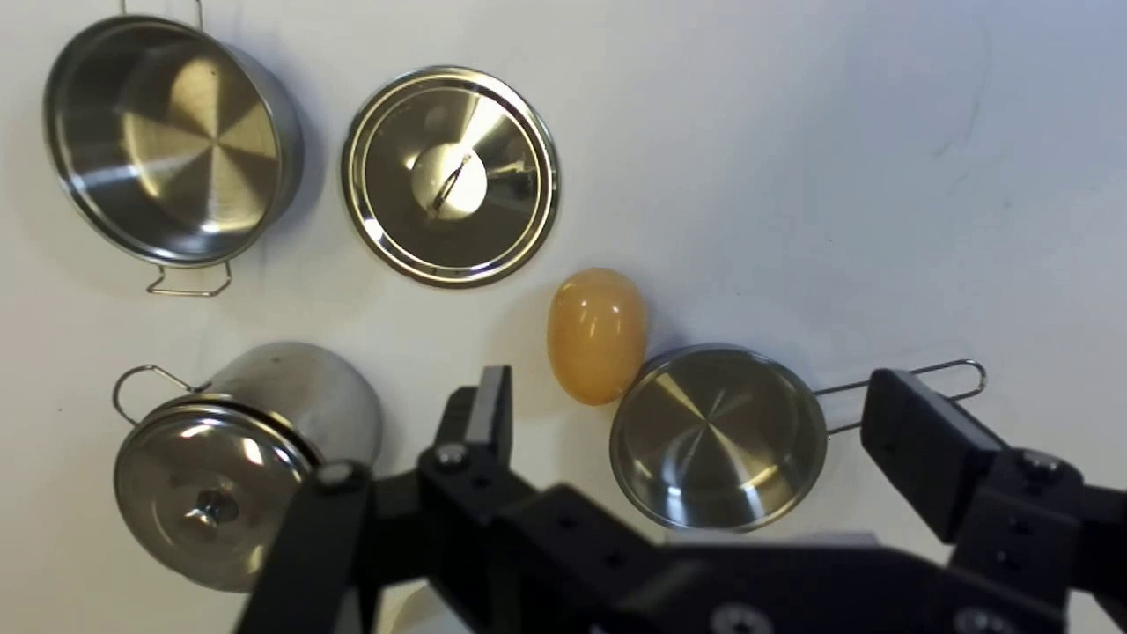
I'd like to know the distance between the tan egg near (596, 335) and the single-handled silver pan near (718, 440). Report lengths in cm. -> 8.2 cm
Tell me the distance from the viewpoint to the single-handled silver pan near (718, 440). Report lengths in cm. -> 30.0 cm
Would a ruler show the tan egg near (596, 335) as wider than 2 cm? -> yes
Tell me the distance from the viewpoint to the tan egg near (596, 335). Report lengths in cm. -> 27.0 cm
